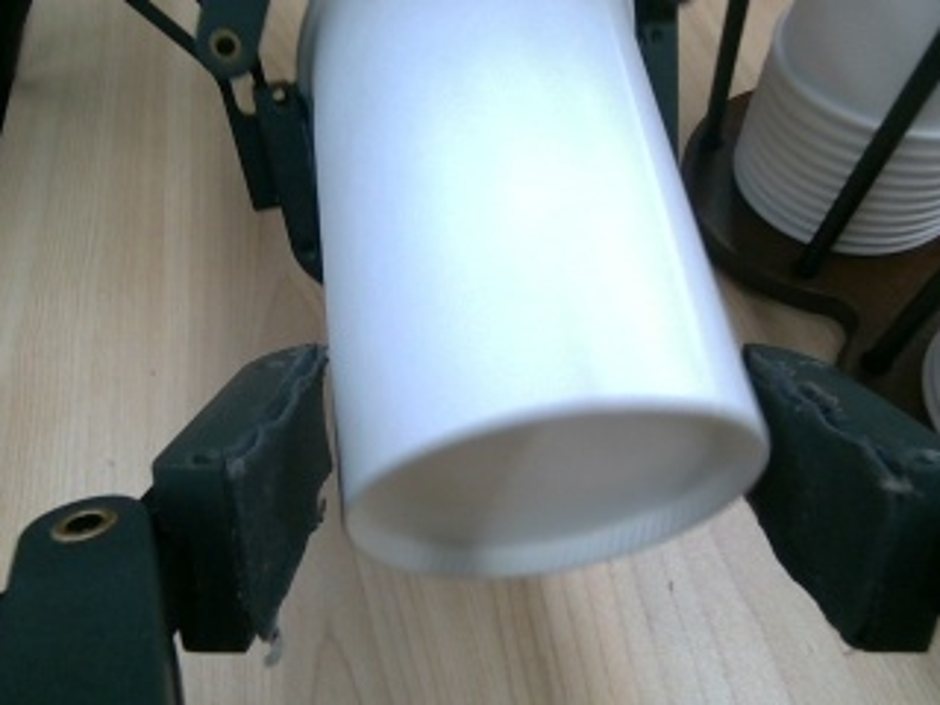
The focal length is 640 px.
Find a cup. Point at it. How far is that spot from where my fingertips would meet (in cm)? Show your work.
Where the fingertips would meet: pixel (527, 389), depth ~ 11.2 cm
Cup: pixel (524, 321), depth ~ 6.9 cm
Forward = object depth - fingertip depth = 6.9 - 11.2 = -4.3 cm
Right of the fingertips ~ -0.4 cm
Down from the fingertips ~ -1.0 cm
Straight-line distance = sqrt(forward**2 + right**2 + down**2) = sqrt((-4.3)**2 + (-0.4)**2 + (-1.0)**2) = 4.4 cm
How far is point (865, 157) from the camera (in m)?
0.17
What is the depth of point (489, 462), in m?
0.08
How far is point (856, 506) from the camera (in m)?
0.07
